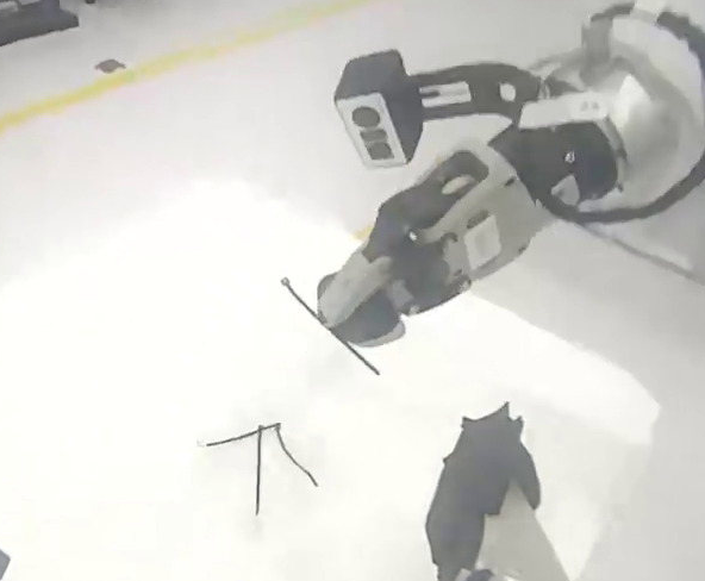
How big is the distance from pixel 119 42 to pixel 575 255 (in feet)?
7.628

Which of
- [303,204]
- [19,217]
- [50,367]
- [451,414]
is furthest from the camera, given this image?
[303,204]

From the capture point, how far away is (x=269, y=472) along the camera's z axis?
43.4 cm

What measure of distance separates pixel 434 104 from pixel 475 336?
0.310 m

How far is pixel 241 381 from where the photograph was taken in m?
0.504

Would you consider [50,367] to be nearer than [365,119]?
No

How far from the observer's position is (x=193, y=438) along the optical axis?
0.439 m

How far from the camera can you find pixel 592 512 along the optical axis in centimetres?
48.9

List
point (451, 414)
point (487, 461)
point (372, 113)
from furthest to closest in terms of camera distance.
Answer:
point (451, 414), point (372, 113), point (487, 461)

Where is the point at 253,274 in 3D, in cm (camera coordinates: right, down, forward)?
(-11.9, -1.6, 62.5)

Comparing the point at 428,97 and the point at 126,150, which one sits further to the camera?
the point at 126,150

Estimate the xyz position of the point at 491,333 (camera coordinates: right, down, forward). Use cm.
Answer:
(13.7, 5.6, 63.6)

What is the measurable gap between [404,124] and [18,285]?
423 mm

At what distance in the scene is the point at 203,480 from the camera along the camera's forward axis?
41.1 centimetres

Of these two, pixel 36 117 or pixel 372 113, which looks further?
pixel 36 117

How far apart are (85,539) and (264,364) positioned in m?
0.244

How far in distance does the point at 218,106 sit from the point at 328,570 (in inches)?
92.68

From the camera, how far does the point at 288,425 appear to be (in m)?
0.478

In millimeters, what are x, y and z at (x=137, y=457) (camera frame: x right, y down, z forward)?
(-182, 142, 410)

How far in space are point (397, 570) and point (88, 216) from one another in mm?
1707

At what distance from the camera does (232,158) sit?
7.054 ft

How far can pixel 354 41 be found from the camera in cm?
312.9

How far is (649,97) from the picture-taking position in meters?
0.320
